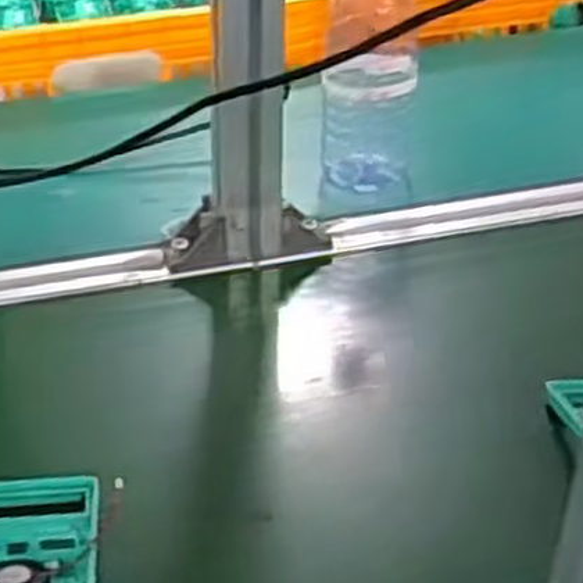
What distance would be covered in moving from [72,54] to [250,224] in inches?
14.40

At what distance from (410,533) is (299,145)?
503 millimetres

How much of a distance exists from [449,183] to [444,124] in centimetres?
5.7

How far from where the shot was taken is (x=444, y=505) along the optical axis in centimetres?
113.5

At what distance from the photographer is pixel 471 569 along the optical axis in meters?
1.092

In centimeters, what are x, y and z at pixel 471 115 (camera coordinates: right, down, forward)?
(16.5, -16.4, 102.8)

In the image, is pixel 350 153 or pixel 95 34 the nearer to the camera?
pixel 350 153

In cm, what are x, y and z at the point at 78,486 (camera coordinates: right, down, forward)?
(-11.3, 10.3, 55.9)

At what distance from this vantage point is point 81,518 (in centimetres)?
53.0

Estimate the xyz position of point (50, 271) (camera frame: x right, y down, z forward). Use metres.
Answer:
(-0.172, -0.014, 0.752)

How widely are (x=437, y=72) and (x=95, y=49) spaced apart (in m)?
0.331

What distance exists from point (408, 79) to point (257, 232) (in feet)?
0.550

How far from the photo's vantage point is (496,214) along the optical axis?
743 millimetres

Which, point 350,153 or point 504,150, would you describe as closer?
point 350,153

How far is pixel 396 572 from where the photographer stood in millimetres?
1177

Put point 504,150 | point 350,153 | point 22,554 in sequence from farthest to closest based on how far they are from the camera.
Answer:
point 504,150, point 350,153, point 22,554

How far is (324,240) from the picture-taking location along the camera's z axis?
786 mm

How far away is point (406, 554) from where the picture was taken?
3.824ft

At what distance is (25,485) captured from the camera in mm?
557

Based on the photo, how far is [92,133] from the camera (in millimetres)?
1043

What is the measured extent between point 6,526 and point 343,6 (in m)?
0.461

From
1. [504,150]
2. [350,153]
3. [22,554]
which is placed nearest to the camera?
[22,554]

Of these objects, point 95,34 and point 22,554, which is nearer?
point 22,554
